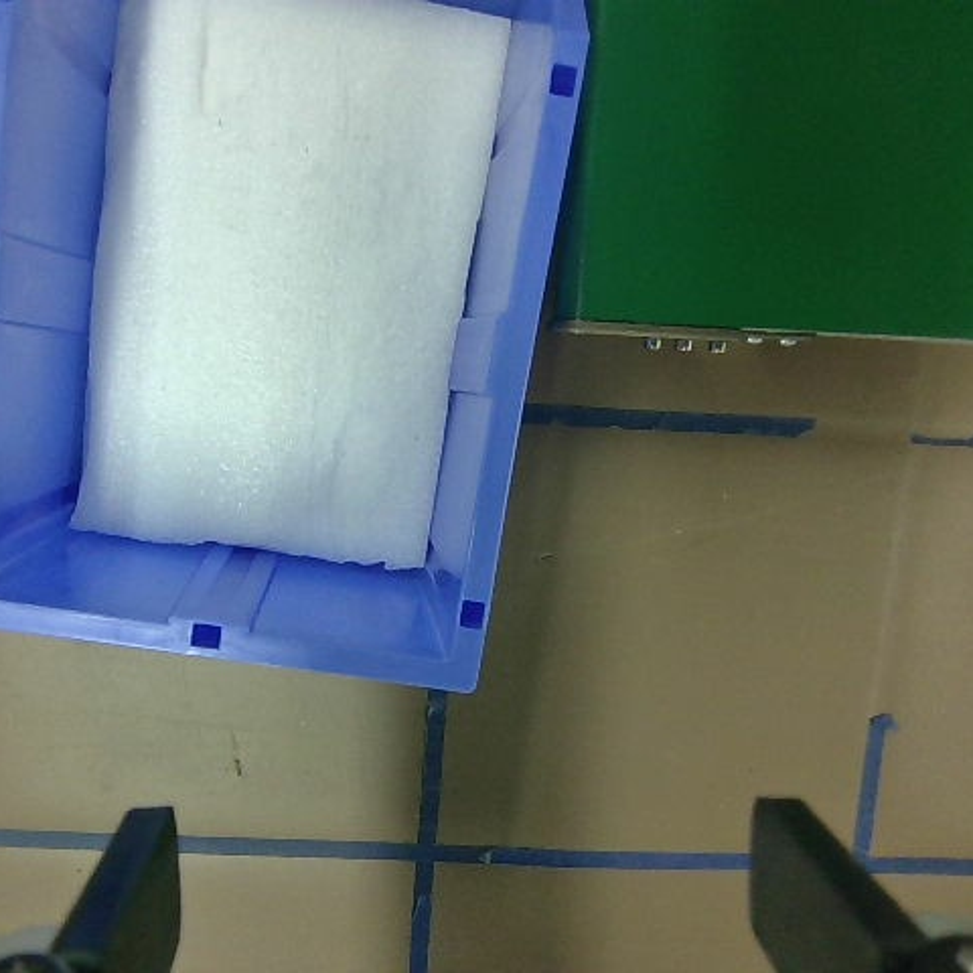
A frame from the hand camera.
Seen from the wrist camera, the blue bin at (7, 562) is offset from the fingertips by 16.3 centimeters left.
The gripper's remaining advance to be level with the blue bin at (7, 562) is 21.1 centimeters.
